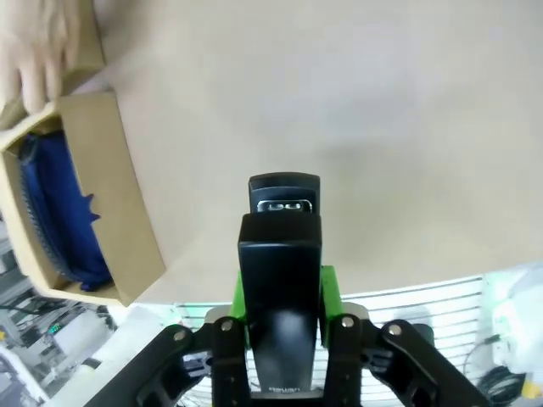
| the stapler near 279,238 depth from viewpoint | 10.0 cm. |
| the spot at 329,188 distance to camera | 28.5 cm. |
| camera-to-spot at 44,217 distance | 30.9 cm. |
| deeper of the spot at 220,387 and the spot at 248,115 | The spot at 248,115. |
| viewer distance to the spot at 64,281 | 38.2 cm. |
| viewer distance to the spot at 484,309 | 41.6 cm. |
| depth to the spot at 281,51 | 25.2 cm. |
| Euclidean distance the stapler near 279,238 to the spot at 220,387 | 5.1 cm. |
